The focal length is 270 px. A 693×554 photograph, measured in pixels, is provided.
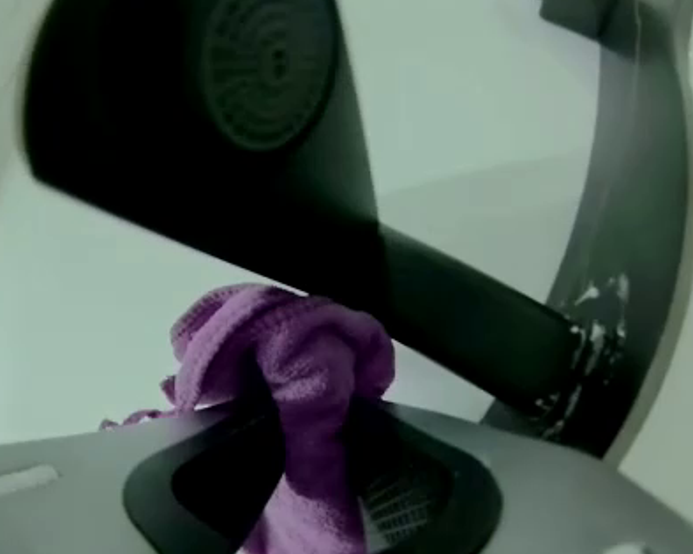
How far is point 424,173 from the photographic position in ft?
0.596

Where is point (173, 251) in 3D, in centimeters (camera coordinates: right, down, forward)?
(-16.6, -2.4, 22.5)

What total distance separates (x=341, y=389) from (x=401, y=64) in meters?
0.257

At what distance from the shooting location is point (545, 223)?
0.158m

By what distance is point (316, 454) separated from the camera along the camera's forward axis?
0.303ft

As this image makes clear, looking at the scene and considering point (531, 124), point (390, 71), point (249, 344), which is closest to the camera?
point (249, 344)

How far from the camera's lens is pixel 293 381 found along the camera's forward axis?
0.280ft

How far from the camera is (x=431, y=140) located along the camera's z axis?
0.183 meters

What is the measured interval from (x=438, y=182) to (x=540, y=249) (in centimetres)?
8.2

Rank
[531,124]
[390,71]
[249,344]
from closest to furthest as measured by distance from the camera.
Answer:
[249,344]
[531,124]
[390,71]

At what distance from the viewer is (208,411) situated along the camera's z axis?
0.077 m

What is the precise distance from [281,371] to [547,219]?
0.613 ft

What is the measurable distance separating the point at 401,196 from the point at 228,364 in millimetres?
154

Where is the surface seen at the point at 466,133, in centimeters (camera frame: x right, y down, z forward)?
(9.2, -10.6, 17.7)

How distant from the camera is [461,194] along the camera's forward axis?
174 millimetres

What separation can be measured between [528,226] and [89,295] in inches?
18.30

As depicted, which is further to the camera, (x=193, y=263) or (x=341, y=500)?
(x=193, y=263)

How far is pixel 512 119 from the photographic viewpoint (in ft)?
0.555

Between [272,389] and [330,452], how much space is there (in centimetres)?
3.7

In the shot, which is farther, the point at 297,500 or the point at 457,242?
the point at 457,242

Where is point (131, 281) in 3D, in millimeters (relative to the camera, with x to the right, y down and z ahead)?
(-231, 8, 235)

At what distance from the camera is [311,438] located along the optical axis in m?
0.091

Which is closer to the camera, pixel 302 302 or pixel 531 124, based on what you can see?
pixel 302 302
